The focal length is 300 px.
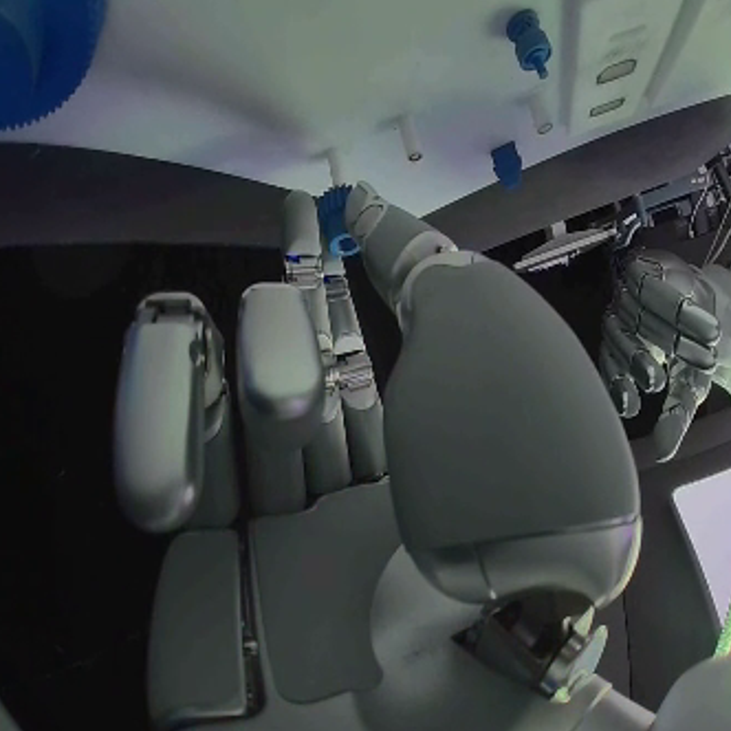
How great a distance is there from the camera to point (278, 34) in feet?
0.219

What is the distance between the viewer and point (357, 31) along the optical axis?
0.073m

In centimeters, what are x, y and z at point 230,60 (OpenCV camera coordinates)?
(-4.7, -7.7, 7.0)

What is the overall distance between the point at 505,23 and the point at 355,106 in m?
0.070

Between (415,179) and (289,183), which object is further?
(415,179)

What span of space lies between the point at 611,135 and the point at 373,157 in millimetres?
217

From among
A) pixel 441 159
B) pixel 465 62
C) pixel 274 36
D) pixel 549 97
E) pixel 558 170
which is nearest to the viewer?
pixel 274 36

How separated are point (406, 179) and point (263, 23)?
149mm

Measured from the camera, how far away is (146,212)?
0.142m

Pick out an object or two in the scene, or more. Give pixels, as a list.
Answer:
- blue gear (12,1)

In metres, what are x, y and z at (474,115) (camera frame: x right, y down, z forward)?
(0.059, -0.109, 0.131)

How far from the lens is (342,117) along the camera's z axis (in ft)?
0.379

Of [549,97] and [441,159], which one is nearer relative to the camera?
[549,97]

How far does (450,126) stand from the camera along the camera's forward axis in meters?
0.139

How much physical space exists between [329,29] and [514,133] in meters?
0.144

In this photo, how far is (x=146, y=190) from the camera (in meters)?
0.123

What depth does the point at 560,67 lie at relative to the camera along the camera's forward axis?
3.64 inches

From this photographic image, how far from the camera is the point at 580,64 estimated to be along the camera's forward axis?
8.2 centimetres
